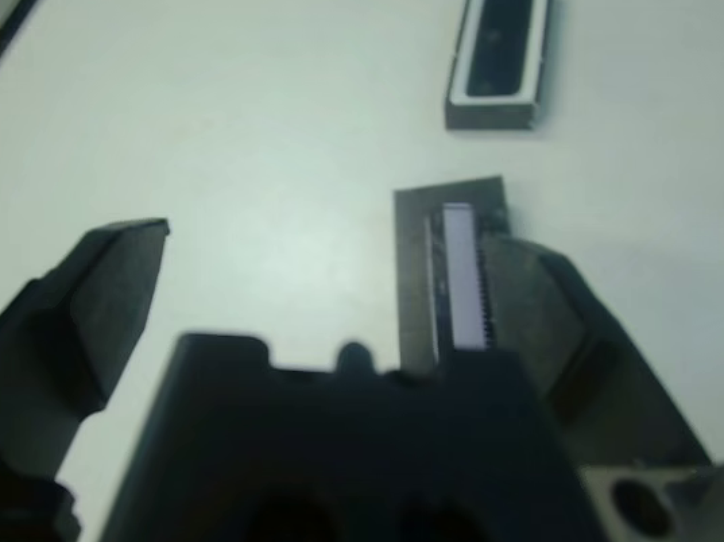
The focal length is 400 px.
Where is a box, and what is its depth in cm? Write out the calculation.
Location: (461, 70)
Edge pixels: (458, 41), (544, 51)
Size in the image = sqrt((544 - 458)**2 + (51 - 41)**2) = 87 px
Actual size ~ 5.0 cm
Distance from the camera = focal length * actual size / size in the image = 400 * 5.0 / 87 = 23.0 cm
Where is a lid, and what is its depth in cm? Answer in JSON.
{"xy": [449, 260], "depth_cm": 19.3}
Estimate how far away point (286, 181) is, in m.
0.276
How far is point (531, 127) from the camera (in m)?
0.226
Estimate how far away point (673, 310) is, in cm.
17.8
